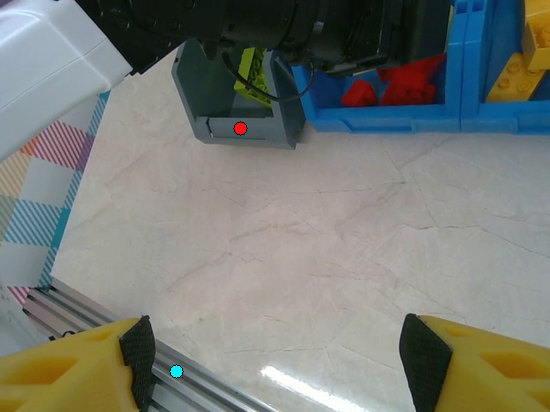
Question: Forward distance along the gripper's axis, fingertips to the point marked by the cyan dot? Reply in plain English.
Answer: The axial distance from the jaws to the point marked by the cyan dot is 0.245 m.

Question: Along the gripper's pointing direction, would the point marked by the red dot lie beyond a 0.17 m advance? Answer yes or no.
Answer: yes

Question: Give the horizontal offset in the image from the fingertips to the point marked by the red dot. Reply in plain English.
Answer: To line the gripper up with the point marked by the red dot, it needs to move 0.041 m left.

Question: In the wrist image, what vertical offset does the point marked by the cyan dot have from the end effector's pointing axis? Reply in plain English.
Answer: To bring the jaws onto the point marked by the cyan dot vertically in the wrist view, the gripper should travel 0.333 m down.

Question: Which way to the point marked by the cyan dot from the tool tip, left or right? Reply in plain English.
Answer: Relative to the end effector, the point marked by the cyan dot falls on the left.

